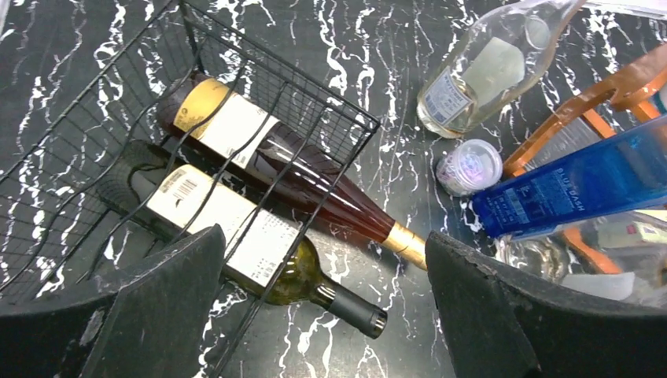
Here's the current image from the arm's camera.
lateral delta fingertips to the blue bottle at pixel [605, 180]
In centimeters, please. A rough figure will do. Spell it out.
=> Right twenty-three centimetres.
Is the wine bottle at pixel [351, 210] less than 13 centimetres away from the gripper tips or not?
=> No.
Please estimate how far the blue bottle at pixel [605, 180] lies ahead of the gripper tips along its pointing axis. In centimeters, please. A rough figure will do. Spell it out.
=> Ten centimetres.
